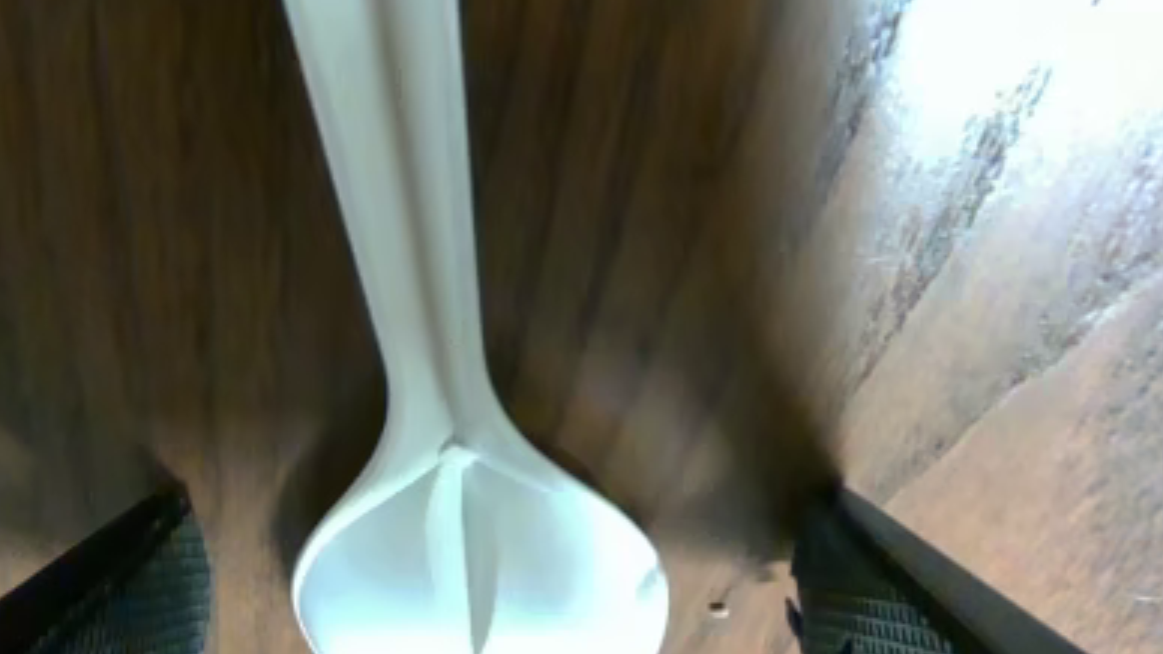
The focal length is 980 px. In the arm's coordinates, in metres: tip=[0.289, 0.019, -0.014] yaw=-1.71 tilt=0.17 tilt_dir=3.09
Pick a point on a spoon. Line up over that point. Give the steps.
Spoon: at (481, 595)
Where the gripper would land: (480, 565)
Gap right in the picture: about 0.000 m
Gap up in the picture: about -0.005 m
Picture right, in the arm's axes = (cos(yaw), sin(yaw)) = (cos(-1.71), sin(-1.71)) = (-0.139, -0.990)
Picture up, in the arm's axes = (-sin(yaw), cos(yaw)) = (0.990, -0.139)
Move = gap right * picture right + gap up * picture up = 0.000 * (-0.139, -0.990) + (-0.005) * (0.990, -0.139) = (-0.005, 0.001) m
New position = tip + move = (0.289, 0.019) + (-0.005, 0.001) = (0.284, 0.020) m
Length of the move = sqrt((-0.005)^2 + 0.001^2) = 0.005 m
Lined up already (within 0.02 m)? 0.005 < 0.02, so yes
